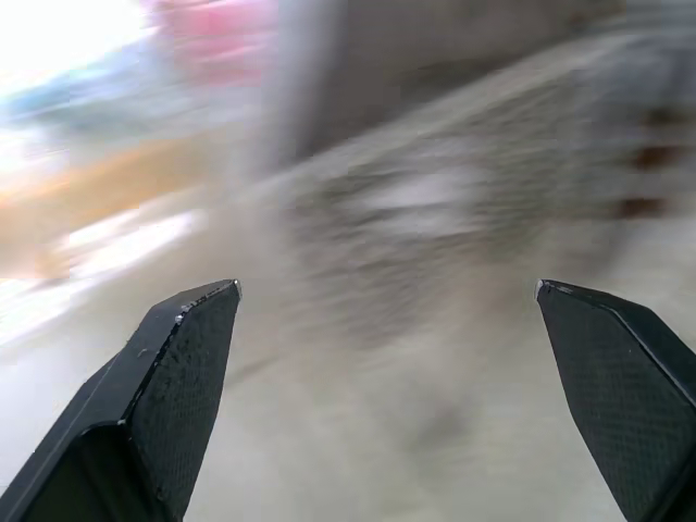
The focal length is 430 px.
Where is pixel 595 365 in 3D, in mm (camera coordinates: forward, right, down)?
(78, 45, 19)

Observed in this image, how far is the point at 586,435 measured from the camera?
3.16 inches

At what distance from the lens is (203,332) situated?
79 millimetres

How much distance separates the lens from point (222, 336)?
0.09 m

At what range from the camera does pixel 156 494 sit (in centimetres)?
6.1

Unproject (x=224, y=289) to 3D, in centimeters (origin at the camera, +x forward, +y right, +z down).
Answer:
(9.2, -2.6, 0.6)

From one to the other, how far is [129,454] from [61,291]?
0.863ft

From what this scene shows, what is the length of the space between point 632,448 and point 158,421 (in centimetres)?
7.3

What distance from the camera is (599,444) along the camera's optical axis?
7.6cm

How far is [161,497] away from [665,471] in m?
0.07

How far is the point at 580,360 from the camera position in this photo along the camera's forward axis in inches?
3.30

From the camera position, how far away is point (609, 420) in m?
0.07

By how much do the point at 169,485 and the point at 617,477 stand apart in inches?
2.84

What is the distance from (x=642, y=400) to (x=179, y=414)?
0.236ft

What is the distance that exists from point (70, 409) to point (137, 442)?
1.1 cm

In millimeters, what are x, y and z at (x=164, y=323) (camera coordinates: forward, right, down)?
(71, -30, 10)

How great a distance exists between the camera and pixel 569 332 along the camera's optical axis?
88 mm

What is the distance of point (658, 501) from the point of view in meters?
0.06
